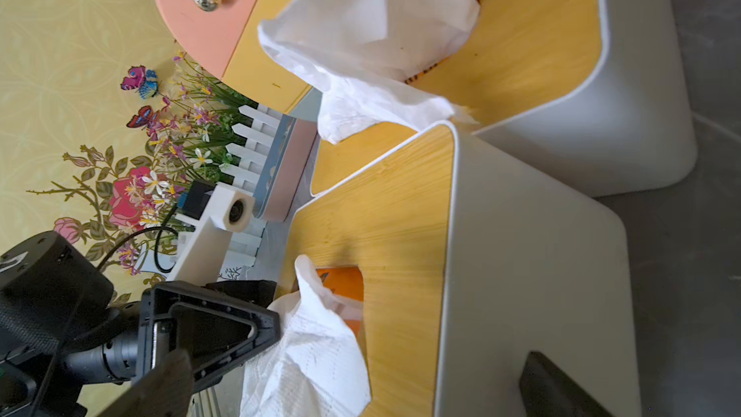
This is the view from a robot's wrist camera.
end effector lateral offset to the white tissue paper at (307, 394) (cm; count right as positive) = -2
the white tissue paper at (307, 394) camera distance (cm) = 16
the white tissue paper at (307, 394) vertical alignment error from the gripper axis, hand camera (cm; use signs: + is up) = -7
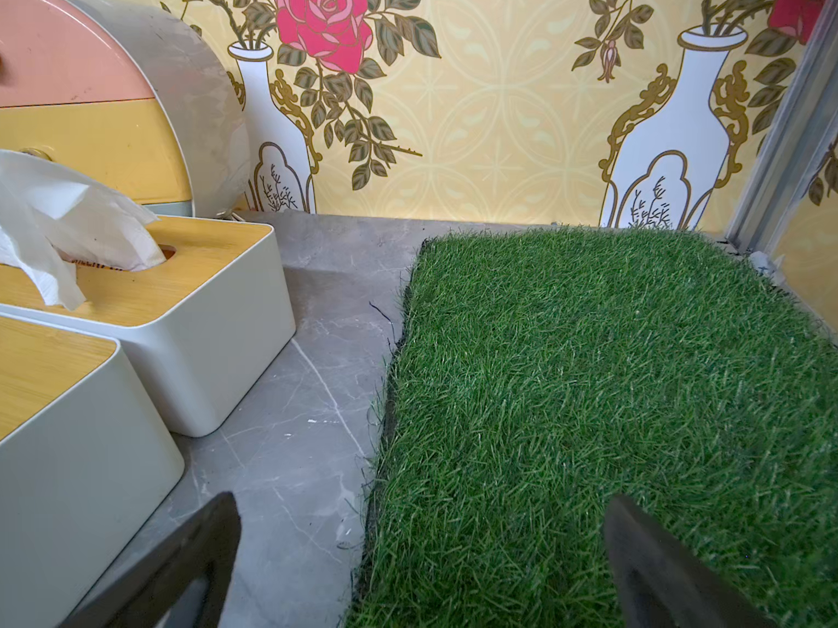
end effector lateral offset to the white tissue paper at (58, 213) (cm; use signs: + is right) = -19
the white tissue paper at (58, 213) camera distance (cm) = 20
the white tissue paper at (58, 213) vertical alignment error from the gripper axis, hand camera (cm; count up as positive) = +4
